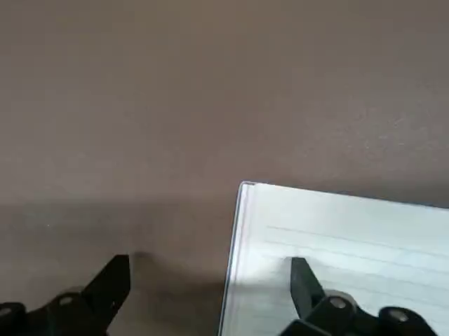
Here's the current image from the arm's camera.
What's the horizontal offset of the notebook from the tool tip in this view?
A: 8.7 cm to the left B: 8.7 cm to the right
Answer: B
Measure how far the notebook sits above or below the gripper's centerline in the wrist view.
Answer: 1.1 cm up.
